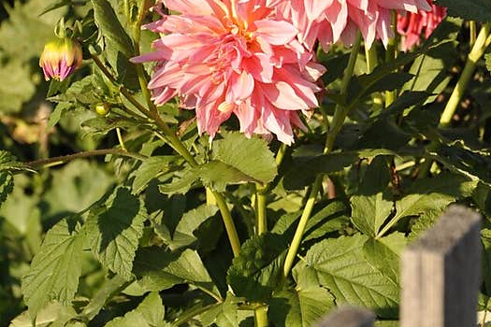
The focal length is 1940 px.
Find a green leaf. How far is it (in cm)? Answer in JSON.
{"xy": [353, 271], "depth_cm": 151.5}
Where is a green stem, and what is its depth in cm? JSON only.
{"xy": [327, 148], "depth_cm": 152.5}
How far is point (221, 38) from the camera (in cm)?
141.1
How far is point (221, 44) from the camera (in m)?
1.408
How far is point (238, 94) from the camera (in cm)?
139.0
